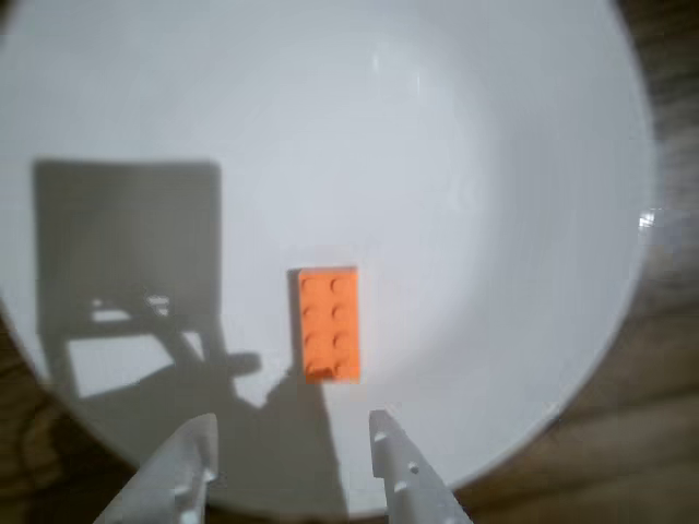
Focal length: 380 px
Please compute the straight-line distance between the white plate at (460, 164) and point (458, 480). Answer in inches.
about 3.8 inches
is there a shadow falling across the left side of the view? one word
Yes
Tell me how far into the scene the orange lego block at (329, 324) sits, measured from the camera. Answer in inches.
about 4.6 inches
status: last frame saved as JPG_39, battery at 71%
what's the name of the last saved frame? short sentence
The last frame was saved as JPG_39.
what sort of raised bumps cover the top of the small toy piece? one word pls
Studs
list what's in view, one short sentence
An orange toy brick on a white round plate, a brown wood-look surface, and two gripper fingers.
